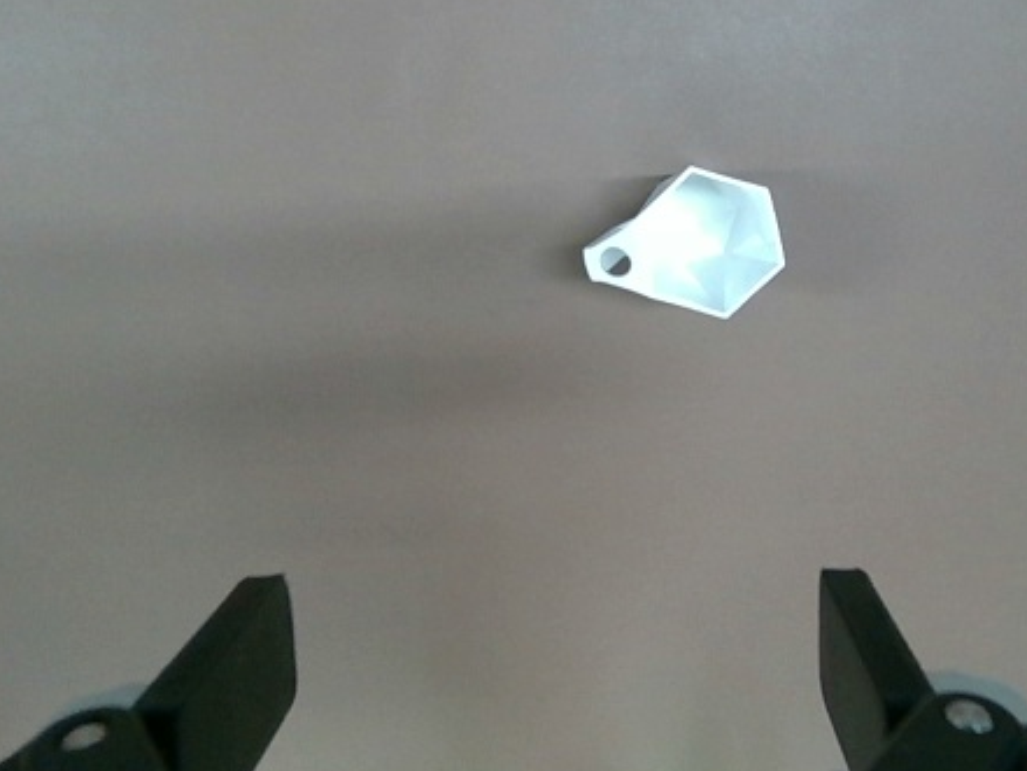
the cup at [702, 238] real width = 0.098 metres
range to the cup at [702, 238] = 0.567 metres
